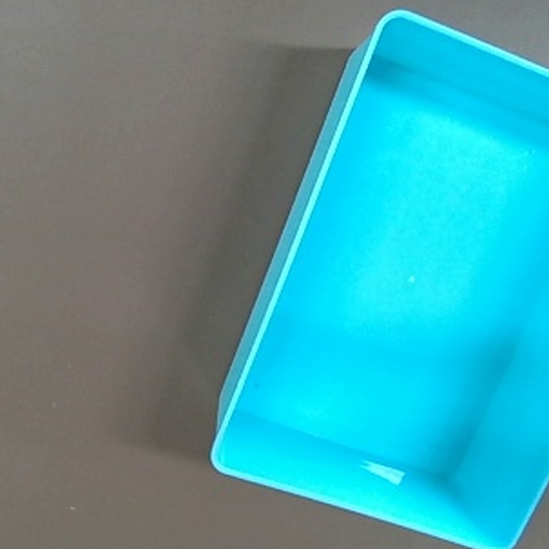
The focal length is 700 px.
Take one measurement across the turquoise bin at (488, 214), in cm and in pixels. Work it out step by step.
Physical size ≈ 31.4 cm
Edges: (364, 513), (548, 71)
Size in the image = √((548 − 364)² + (513 − 71)²) = 479 px
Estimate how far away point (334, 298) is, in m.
0.563
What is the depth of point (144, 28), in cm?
50.5
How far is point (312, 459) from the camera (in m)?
0.552
